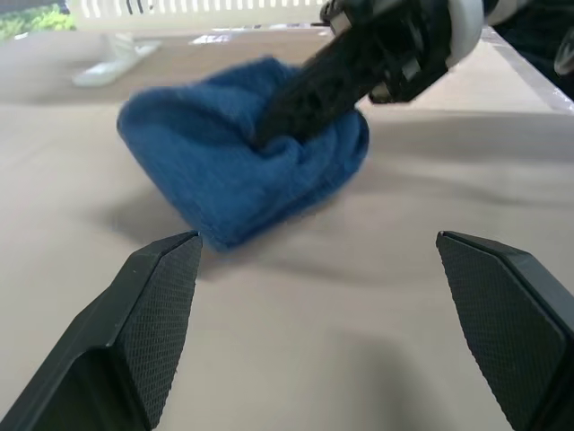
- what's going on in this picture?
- a dark robot gripper reaching in from the upper right is touching a crumpled blue cloth on a pale table, with the camera's own black gripper fingers in the foreground.
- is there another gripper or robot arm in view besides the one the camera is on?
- yes, a dark one reaches in from the upper right.
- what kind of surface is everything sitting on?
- it's a smooth, light beige tabletop.
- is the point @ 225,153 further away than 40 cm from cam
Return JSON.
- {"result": false}
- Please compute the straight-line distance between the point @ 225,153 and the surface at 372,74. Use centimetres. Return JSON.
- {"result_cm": 7.4}
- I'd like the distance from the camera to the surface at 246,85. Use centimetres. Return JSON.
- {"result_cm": 15.7}
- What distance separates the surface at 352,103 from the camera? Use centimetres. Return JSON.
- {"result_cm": 16.1}
